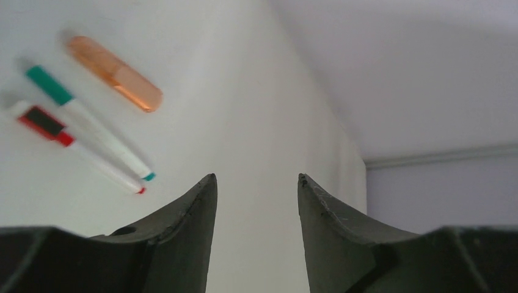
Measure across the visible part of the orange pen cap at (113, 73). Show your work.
Physical span ≈ 2.4 cm
Opposite edges: (106, 83), (122, 62)
Span in the image = √((122 - 106)² + (83 - 62)²) = 26 px
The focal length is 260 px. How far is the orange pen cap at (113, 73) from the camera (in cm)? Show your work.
Depth = focal length · physical span / span in the image = 260 · 2.4 / 26 = 24.0 cm
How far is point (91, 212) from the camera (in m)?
0.207
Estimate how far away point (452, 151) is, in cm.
84.9
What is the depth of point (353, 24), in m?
0.535
